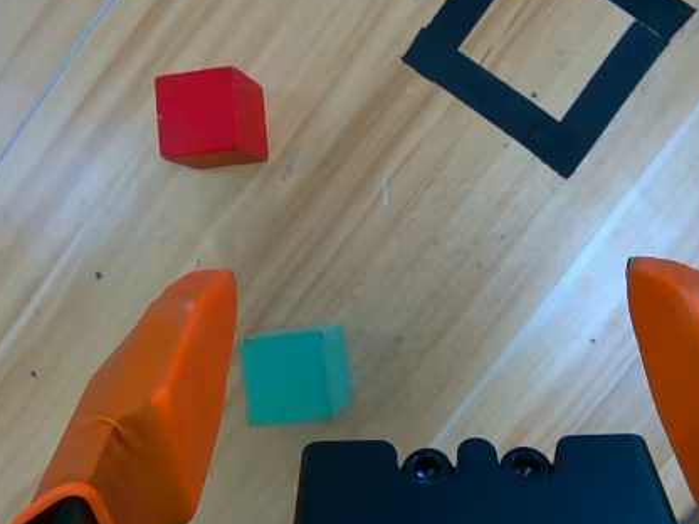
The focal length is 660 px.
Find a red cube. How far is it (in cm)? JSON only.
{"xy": [212, 110], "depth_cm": 30.8}
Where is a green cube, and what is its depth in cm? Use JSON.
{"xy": [298, 380], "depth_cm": 29.7}
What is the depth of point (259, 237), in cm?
34.5
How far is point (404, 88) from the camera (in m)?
0.335
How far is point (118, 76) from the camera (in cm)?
36.0
